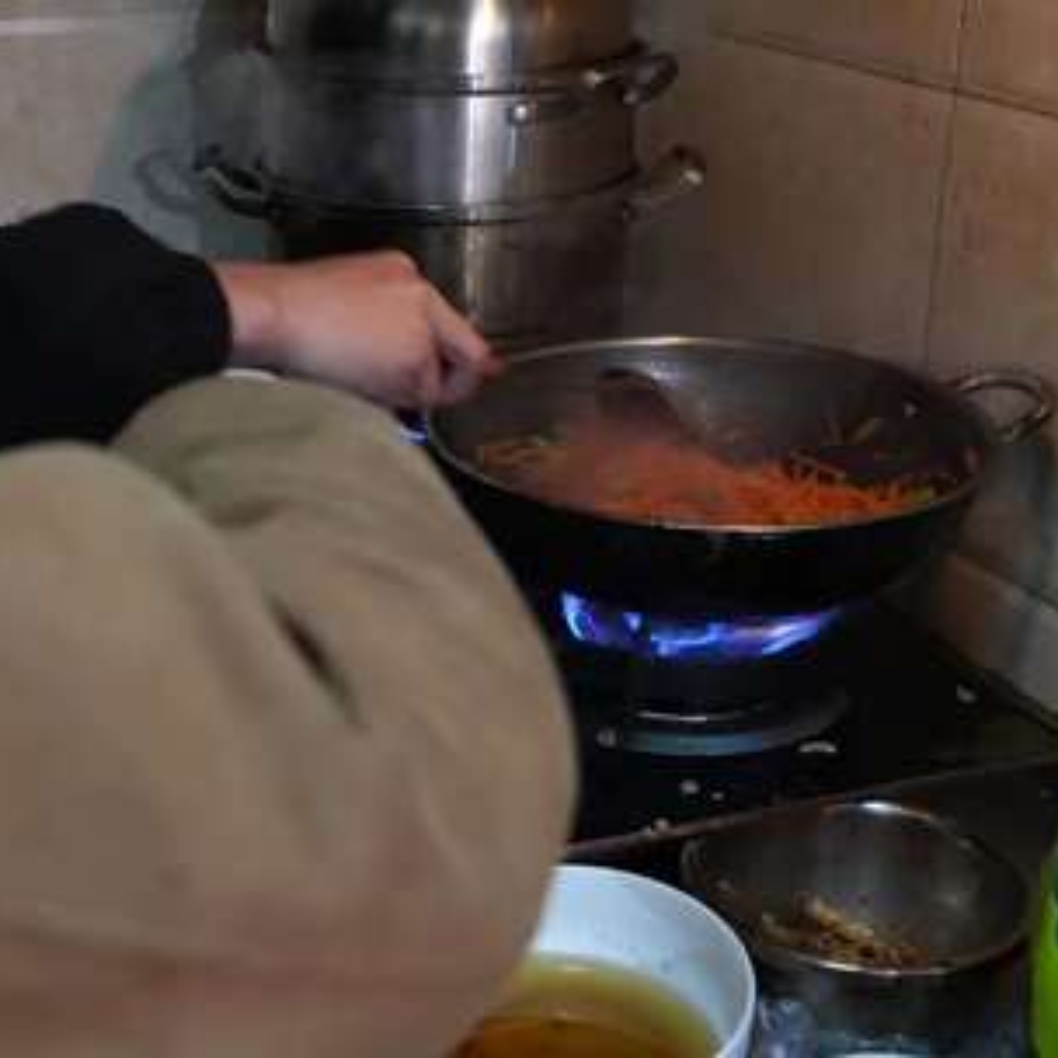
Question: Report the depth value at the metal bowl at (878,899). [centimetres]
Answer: I'd estimate 158.9 centimetres.

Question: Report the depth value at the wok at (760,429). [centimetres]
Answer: I'd estimate 182.9 centimetres.

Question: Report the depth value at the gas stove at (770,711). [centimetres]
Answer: I'd estimate 167.6 centimetres.

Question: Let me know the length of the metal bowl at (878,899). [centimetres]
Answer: Maybe 18.3 centimetres.

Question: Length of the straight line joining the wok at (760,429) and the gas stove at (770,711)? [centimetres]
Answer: That's roughly 22.6 centimetres.

